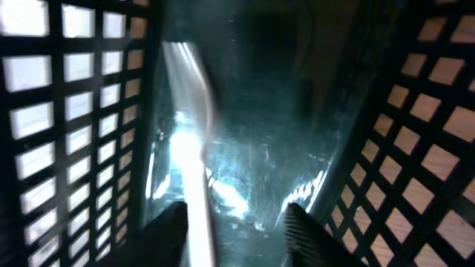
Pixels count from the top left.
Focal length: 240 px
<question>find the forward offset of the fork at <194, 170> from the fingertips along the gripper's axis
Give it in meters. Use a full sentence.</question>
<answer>Only counting the approach direction, the fork at <194, 170> is forward of the fingertip plane by 0.050 m.</answer>
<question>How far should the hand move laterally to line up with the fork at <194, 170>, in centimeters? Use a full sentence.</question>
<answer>The left/right gap between the gripper fingers and the fork at <194, 170> measures 2.4 cm left.</answer>
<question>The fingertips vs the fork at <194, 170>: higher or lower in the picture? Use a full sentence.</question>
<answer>In the picture, the fingertips appear lower than the fork at <194, 170>.</answer>
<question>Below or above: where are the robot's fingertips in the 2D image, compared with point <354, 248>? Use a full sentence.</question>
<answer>The robot's fingertips appear above point <354, 248> in the 2D image.</answer>
